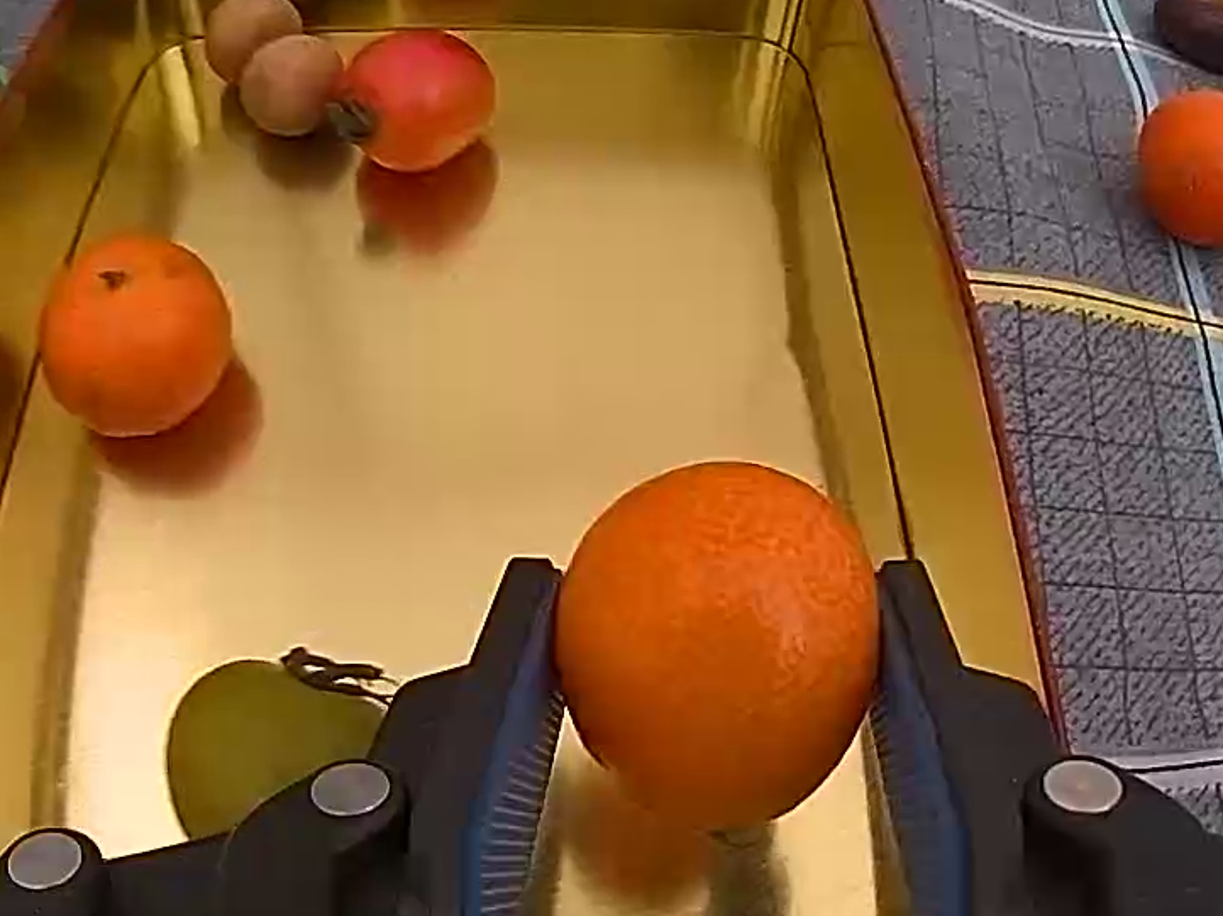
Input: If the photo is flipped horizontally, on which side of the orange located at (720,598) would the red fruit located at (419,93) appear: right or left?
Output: Right.
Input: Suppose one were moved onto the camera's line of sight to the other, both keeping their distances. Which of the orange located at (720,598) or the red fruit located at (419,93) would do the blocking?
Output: The orange.
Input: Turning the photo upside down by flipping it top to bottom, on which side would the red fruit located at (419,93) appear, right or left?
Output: Left.
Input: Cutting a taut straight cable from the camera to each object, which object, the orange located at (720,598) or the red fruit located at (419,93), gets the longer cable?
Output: The red fruit.
